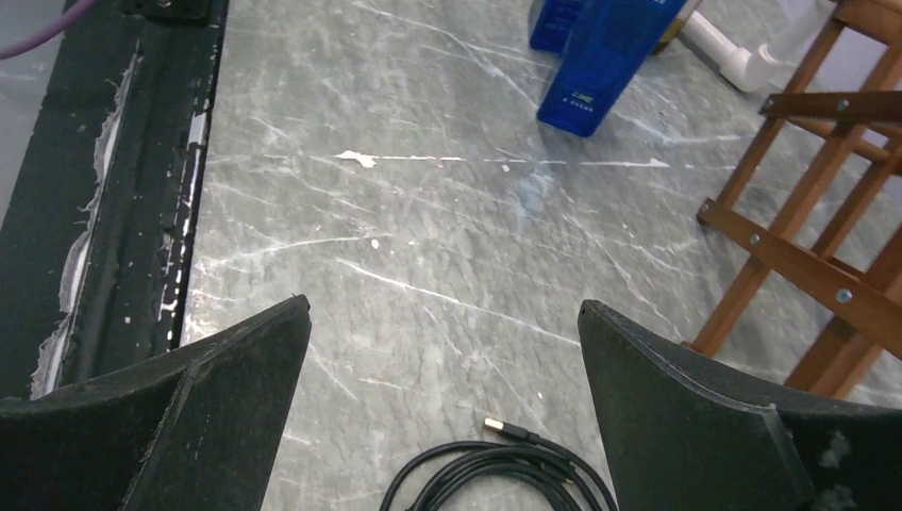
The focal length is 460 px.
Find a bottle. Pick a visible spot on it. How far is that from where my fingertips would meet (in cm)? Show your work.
Where the fingertips would meet: pixel (441, 311), depth ≈ 14.9 cm
Bottle: pixel (621, 26), depth ≈ 35.1 cm
Ahead = object depth - fingertip depth = 35.1 - 14.9 = 20.2 cm
Right of the fingertips ≈ 13.0 cm
Down from the fingertips ≈ -19.2 cm
Total distance = √(ahead² + right² + down²) = √(20.2² + 13.0² + (-19.2)²) = 30.8 cm
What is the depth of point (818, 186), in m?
0.315
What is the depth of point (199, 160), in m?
0.370
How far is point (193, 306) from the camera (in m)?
0.322
